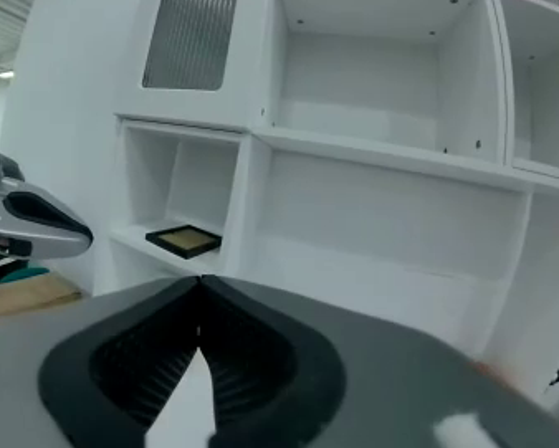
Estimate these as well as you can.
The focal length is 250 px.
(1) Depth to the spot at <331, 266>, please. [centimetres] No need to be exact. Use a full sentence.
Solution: The camera is separated from the spot at <331, 266> by 65 cm.
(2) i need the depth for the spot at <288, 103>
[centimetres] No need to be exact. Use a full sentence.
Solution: The camera is separated from the spot at <288, 103> by 59 cm.
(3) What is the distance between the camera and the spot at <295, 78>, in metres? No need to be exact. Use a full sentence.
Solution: The range from the camera to the spot at <295, 78> is 0.58 m.
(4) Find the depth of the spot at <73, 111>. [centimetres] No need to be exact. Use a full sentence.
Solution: The distance between the lens and the spot at <73, 111> is 69 cm.
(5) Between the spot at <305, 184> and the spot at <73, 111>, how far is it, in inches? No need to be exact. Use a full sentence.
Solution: The actual distance between the spot at <73, 111> and the spot at <305, 184> is close to 36 in.
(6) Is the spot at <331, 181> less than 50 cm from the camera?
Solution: No
